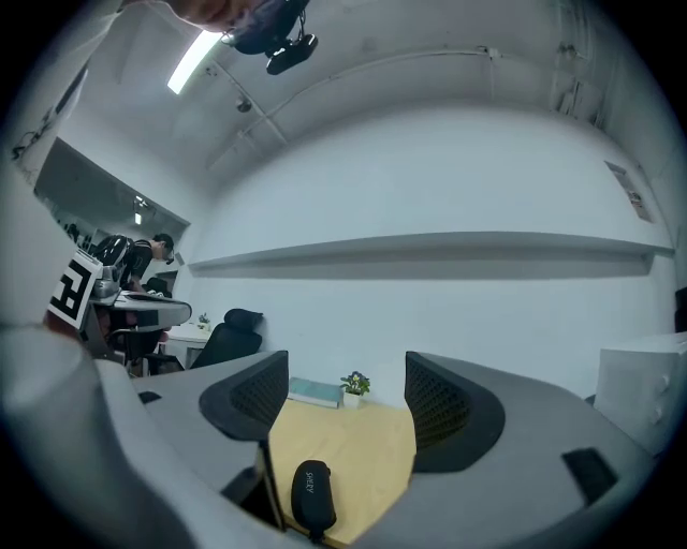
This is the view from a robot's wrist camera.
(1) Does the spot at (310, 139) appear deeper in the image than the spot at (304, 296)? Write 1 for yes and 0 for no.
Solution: 1
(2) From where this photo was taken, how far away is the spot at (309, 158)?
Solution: about 1306 mm
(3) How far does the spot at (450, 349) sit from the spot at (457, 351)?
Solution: about 34 mm
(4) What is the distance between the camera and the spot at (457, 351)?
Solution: about 565 mm
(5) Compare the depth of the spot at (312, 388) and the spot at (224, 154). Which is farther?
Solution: the spot at (224, 154)
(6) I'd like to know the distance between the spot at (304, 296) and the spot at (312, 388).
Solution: about 525 mm
